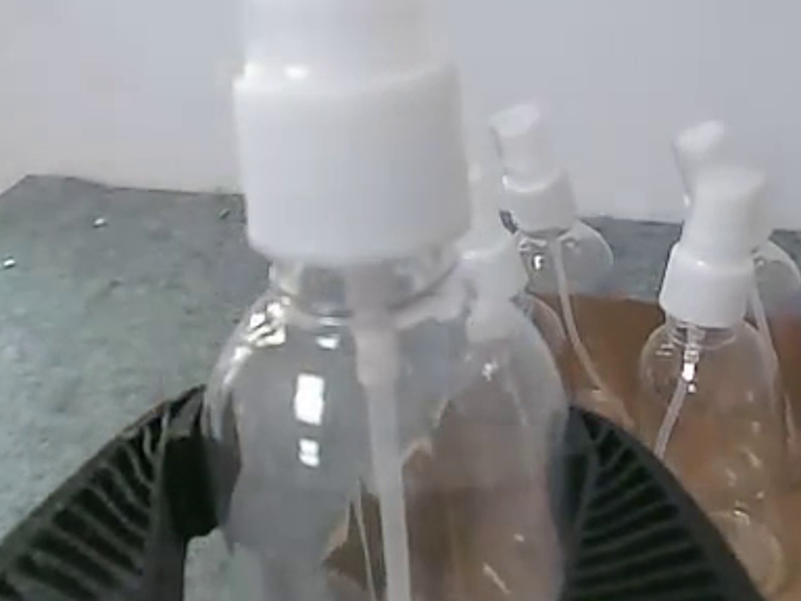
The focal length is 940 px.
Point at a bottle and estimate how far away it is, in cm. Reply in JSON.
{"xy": [712, 403], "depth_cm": 32.8}
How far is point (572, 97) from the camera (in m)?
0.588
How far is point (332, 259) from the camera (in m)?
0.096
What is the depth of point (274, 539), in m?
0.111
